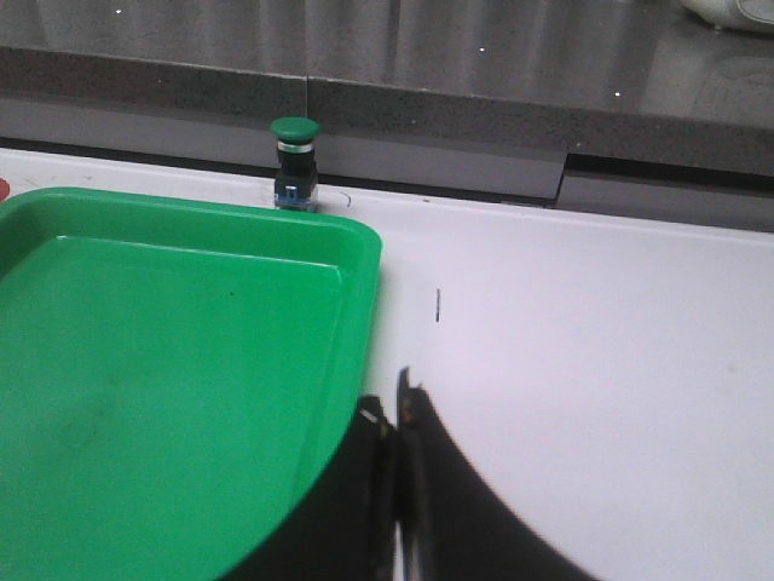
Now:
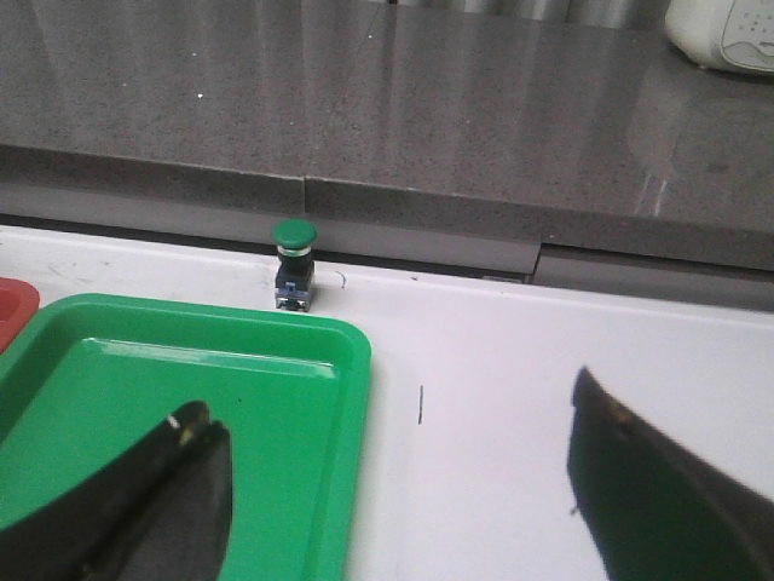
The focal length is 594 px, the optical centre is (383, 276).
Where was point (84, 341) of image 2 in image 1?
[57, 239]
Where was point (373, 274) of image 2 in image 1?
[381, 195]
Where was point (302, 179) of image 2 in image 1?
[305, 79]
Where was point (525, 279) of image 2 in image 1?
[548, 204]
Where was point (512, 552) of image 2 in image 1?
[552, 443]
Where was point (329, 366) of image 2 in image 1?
[333, 267]
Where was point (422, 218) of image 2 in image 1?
[436, 126]
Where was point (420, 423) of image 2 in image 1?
[437, 320]
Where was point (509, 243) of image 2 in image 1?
[531, 159]
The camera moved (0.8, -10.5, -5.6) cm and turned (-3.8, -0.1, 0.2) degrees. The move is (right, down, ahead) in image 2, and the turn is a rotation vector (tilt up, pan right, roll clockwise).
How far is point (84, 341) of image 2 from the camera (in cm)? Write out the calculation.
Match in image 1: (57, 239)
Lens distortion: small
Without the rotation = (57, 239) rotated by (3.8, 0.1, -0.2) degrees = (56, 200)
Disparity in y = 200 − 341 = -141 px
Pixels from centre = 200 − 276 = -76 px
Depth = (focal length × move down − pixels from centre × move ahead) ÷ disparity = (594 × (-10.5) − (-76) × (-5.6)) ÷ (-141) = (-6237 − 425.6) ÷ (-141) = -6662.6 ÷ (-141) = 47.3 cm
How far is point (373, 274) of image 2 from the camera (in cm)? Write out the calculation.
Match in image 1: (381, 195)
Lens distortion: small
Without the rotation = (381, 195) rotated by (3.8, 0.1, -0.2) degrees = (382, 154)
Disparity in y = 154 − 274 = -120 px
Pixels from centre = 154 − 276 = -122 px
Depth = (focal length × move down − pixels from centre × move ahead) ÷ disparity = (594 × (-10.5) − (-122) × (-5.6)) ÷ (-120) = (-6237 − 683.2) ÷ (-120) = -6920.2 ÷ (-120) = 57.7 cm
